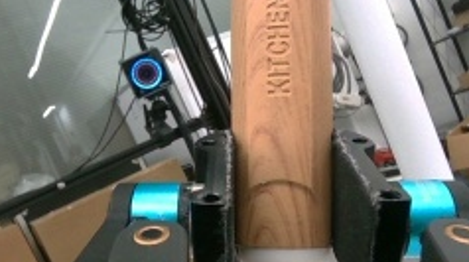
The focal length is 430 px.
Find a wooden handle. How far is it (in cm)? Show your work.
Position in the image: (280, 85)
Opposite edges: (233, 83), (330, 83)
Span in the image = 330 - 233 = 97 px
Physical span ≈ 2.6 cm
Distance = focal length · physical span / span in the image = 430 · 2.6 / 97 = 11.5 cm
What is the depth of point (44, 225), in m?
1.972
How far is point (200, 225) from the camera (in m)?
0.080
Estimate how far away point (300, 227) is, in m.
0.102
